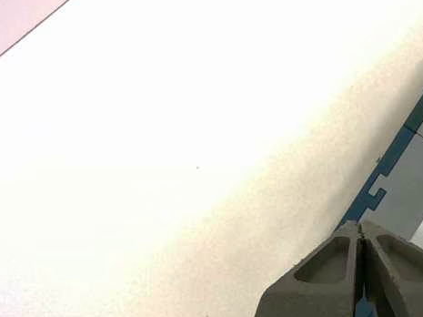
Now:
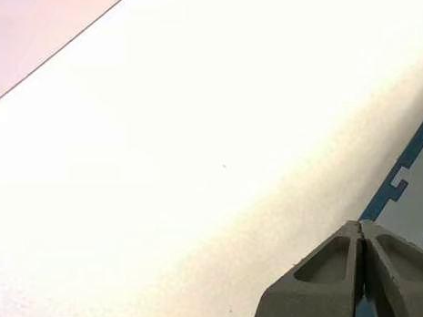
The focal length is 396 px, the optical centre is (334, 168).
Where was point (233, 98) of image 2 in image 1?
[204, 96]
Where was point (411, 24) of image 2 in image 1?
[391, 18]
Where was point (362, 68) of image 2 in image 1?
[340, 65]
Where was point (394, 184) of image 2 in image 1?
[372, 192]
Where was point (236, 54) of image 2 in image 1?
[208, 48]
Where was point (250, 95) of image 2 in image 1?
[223, 92]
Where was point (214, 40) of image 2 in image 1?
[183, 33]
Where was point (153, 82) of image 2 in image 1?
[118, 77]
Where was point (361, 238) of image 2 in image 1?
on the gripper
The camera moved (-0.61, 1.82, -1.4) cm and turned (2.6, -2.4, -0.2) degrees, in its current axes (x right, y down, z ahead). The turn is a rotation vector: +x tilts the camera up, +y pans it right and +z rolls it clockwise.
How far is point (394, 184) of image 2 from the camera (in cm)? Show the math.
In image 1: (372, 192)
Lens distortion: small
With the camera's turn undone = (372, 192) rotated by (-2.6, 2.4, 0.2) degrees = (389, 210)
Parallax in y = 210 - 184 = 26 px
Pixels from centre = 210 - 168 = 42 px
Depth = (focal length × move down - pixels from centre × move ahead) / parallax = (396 × 1.82 - 42 × (-1.4)) / 26 = (720.72 - (-58.8)) / 26 = 779.52 / 26 = 30.0 cm
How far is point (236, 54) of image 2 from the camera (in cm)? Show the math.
In image 1: (208, 48)
Lens distortion: small
With the camera's turn undone = (208, 48) rotated by (-2.6, 2.4, 0.2) degrees = (228, 68)
Parallax in y = 68 - 54 = 14 px
Pixels from centre = 68 - 168 = -100 px
Depth = (focal length × move down - pixels from centre × move ahead) / parallax = (396 × 1.82 - (-100) × (-1.4)) / 14 = (720.72 - 140) / 14 = 580.72 / 14 = 41.5 cm
